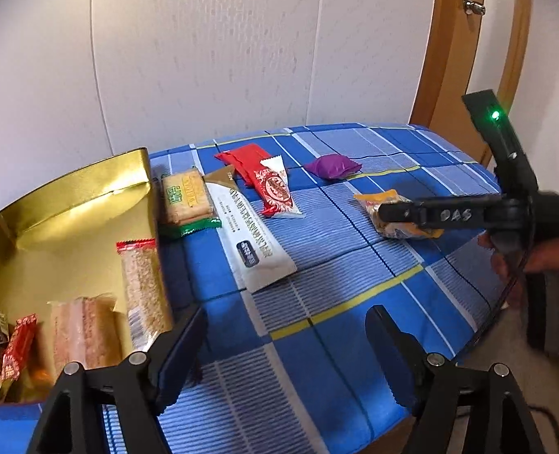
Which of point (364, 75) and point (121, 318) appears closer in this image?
point (121, 318)

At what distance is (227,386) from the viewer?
0.14 meters

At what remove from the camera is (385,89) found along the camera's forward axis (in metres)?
0.53

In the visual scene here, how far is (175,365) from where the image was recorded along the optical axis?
0.238 feet

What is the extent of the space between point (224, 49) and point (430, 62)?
22.87 inches

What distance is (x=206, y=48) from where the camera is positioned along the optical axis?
0.32 meters

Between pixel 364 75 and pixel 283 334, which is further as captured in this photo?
pixel 364 75

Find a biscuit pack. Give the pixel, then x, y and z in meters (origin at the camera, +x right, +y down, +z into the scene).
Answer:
(186, 199), at (-0.100, -0.030, 0.255)

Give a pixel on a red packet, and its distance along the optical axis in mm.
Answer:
[247, 156], 330 mm

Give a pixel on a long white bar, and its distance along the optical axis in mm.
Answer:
(253, 240), 226 mm

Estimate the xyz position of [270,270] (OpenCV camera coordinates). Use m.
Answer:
(-0.008, 0.037, 0.208)

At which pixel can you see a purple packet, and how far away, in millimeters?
(331,166), 298 millimeters

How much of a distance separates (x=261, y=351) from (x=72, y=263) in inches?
8.76

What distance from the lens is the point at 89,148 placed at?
33.2 centimetres

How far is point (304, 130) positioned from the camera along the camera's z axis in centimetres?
44.2

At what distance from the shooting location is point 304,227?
257mm

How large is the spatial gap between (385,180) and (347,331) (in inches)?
9.46

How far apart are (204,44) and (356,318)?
1.436 feet

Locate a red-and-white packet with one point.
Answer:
[273, 190]

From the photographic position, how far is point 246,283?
20.3 cm

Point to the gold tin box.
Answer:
(63, 199)

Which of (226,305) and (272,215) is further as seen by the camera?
(272,215)

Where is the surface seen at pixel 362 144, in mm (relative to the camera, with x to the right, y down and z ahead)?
(150, -152, 422)
